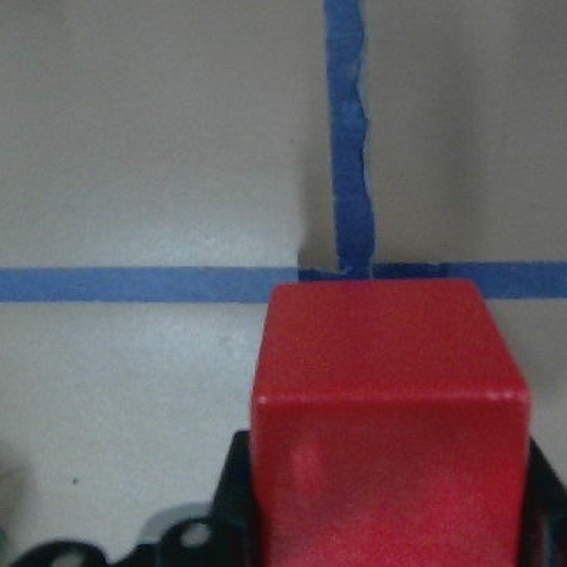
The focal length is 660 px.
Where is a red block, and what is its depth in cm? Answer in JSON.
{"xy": [391, 405], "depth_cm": 11.7}
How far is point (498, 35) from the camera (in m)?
0.145
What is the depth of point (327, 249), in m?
0.166
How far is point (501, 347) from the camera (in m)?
0.130
